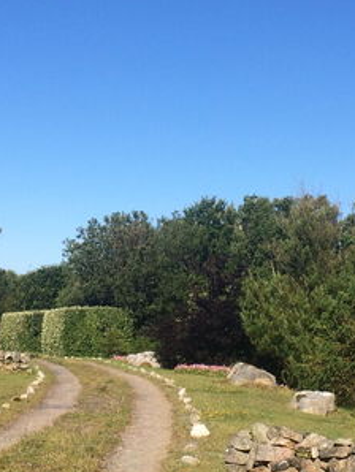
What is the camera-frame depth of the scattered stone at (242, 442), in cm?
949.6
